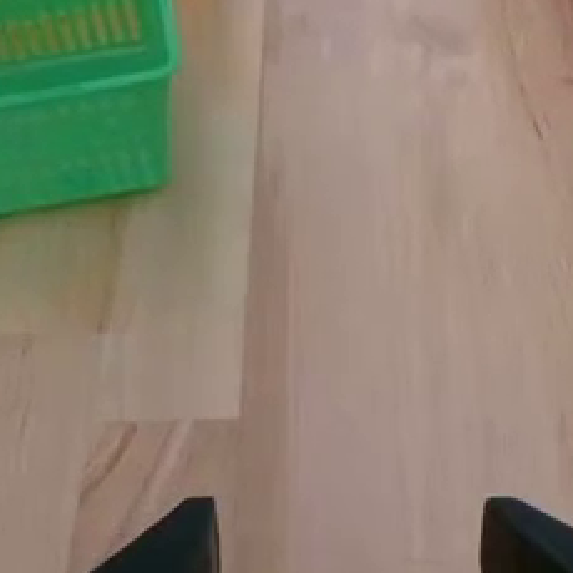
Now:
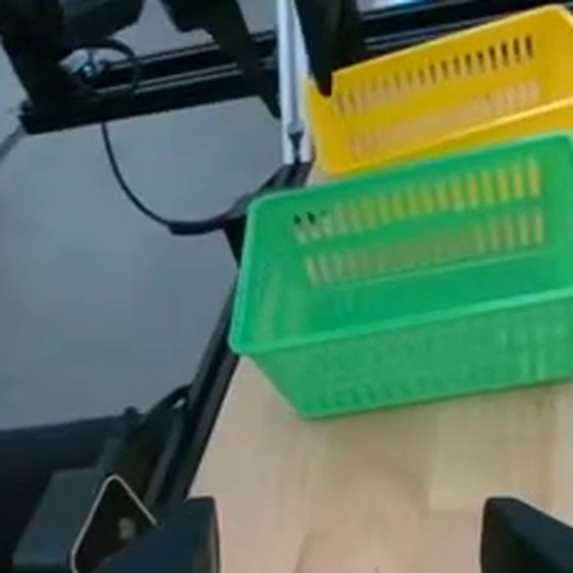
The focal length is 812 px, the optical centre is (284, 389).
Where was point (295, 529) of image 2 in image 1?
out of view
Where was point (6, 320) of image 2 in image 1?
out of view
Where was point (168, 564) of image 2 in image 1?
on the gripper
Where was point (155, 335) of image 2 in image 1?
out of view
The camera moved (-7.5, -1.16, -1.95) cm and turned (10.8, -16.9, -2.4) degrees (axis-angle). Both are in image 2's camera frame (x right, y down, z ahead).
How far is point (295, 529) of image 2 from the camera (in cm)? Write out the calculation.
Same point in image 1: out of view, so can't triangulate
Depth ≈ 32.0 cm
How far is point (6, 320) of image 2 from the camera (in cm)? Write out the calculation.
Same point in image 1: out of view, so can't triangulate
Depth ≈ 213.1 cm
